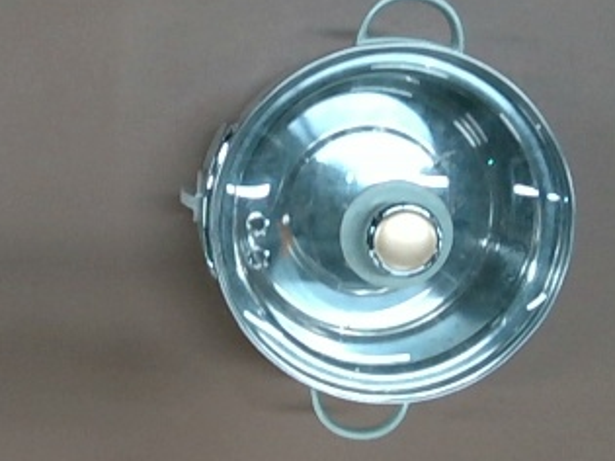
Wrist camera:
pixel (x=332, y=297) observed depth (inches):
22.9
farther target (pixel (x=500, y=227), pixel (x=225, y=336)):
pixel (x=225, y=336)
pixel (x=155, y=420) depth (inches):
25.7
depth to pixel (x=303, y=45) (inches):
24.5
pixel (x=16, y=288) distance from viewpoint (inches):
24.7
